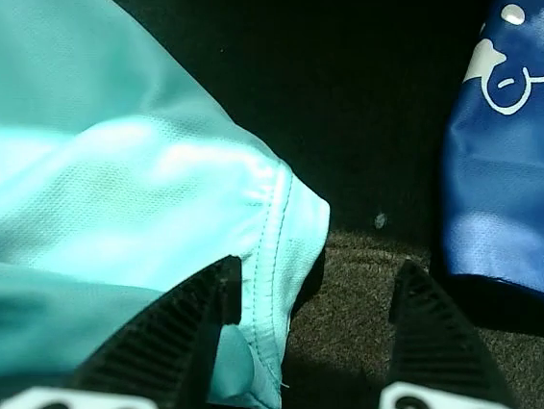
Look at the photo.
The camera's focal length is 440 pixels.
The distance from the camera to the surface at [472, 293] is 21.6 cm.
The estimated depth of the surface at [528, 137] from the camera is 20.9 cm.
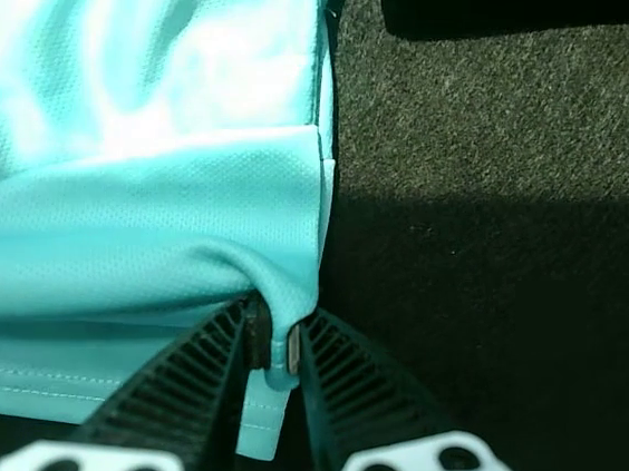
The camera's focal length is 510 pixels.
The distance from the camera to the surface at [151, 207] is 14.0 cm.
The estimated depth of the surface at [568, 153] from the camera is 16.6 cm.
